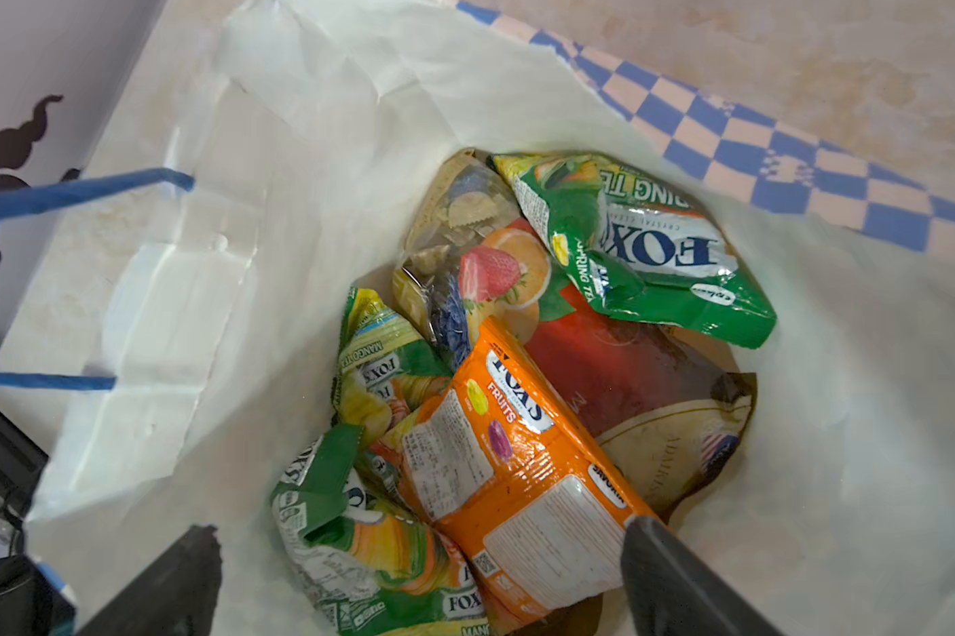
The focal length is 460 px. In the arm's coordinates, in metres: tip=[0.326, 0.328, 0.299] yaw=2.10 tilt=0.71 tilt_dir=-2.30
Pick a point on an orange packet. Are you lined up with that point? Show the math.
Orange packet: at (495, 464)
Where the gripper would land if lowered straight down: (495, 457)
Offset right in the image ≈ -0.001 m
Offset up in the image ≈ -0.004 m
Image right, in the arm's axes = (cos(yaw), sin(yaw)) = (cos(2.10), sin(2.10)) = (-0.505, 0.863)
Image up, in the arm's axes = (-sin(yaw), cos(yaw)) = (-0.863, -0.505)
Move = offset right × image right + offset up × image up = -0.001 × (-0.505, 0.863) + (-0.004) × (-0.863, -0.505) = (0.004, 0.001) m
Target = tip + move = (0.326, 0.328) + (0.004, 0.001) = (0.330, 0.329) m
Distance to move = √(0.004² + 0.001²) = 0.004 m
Lined up (within 0.02 m)? 0.004 < 0.02, so yes
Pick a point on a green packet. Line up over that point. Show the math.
Green packet: at (653, 266)
Where the gripper would land if lowered straight down: (495, 457)
Offset right in the image ≈ 0.081 m
Offset up in the image ≈ 0.089 m
Image right, in the arm's axes = (cos(yaw), sin(yaw)) = (cos(2.10), sin(2.10)) = (-0.505, 0.863)
Image up, in the arm's axes = (-sin(yaw), cos(yaw)) = (-0.863, -0.505)
Move = offset right × image right + offset up × image up = 0.081 × (-0.505, 0.863) + 0.089 × (-0.863, -0.505) = (-0.118, 0.025) m
Target = tip + move = (0.326, 0.328) + (-0.118, 0.025) = (0.208, 0.353) m
Distance to move = √((-0.118)² + 0.025²) = 0.121 m
Lined up to begin with (within 0.02 m)? 0.121 ≥ 0.02, so no
